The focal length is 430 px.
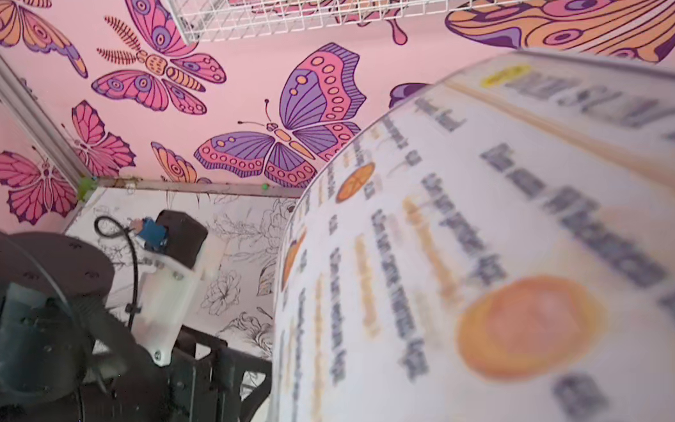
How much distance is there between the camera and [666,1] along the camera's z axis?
0.422 metres

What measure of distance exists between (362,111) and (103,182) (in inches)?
21.73

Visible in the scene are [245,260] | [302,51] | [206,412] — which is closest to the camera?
[206,412]

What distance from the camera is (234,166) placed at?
700 mm

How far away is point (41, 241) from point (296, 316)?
0.569 feet

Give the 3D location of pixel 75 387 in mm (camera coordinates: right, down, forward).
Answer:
(-130, 82, 195)

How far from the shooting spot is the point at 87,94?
0.655m

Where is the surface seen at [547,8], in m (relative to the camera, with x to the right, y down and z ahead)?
(0.191, -0.176, 0.443)

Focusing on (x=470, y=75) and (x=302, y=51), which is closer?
(x=470, y=75)

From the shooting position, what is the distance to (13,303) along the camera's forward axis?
0.165 metres

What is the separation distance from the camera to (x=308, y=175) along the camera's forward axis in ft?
2.213

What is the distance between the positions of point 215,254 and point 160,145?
479mm

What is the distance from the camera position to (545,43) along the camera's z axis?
1.533ft

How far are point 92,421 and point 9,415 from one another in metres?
0.043

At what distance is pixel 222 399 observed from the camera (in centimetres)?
26.5

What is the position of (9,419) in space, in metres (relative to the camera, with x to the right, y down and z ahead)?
(-0.159, 0.095, 0.186)

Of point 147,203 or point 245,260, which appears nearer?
point 245,260

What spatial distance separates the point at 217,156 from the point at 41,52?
1.016ft

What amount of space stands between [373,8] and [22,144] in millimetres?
653

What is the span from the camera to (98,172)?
80.5 centimetres

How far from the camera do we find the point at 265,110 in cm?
60.1

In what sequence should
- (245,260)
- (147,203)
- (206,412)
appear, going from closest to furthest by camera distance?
(206,412) < (245,260) < (147,203)

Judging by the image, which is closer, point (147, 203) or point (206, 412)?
point (206, 412)
